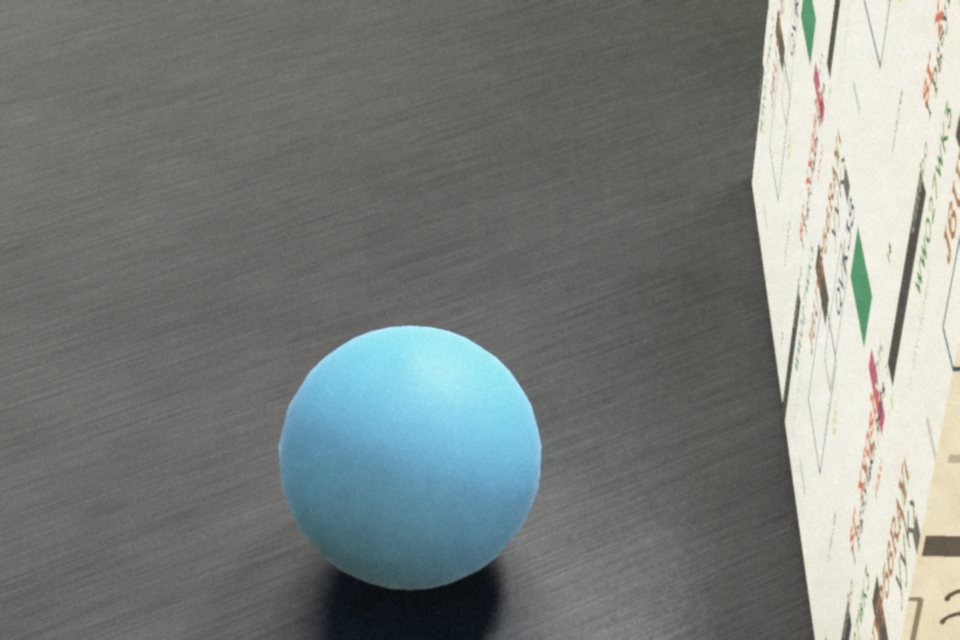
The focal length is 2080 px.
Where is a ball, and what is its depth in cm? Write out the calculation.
Pixel: (410, 457)
Opposite edges: (401, 327), (419, 588)
Size in pixels = √((419 - 401)² + (588 - 327)²) = 262 px
Actual size ≈ 6.5 cm
Depth = focal length · actual size / size in pixels = 2080 · 6.5 / 262 = 51.6 cm
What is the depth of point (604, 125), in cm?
71.2
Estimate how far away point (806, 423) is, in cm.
54.8
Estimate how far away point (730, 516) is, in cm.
56.1
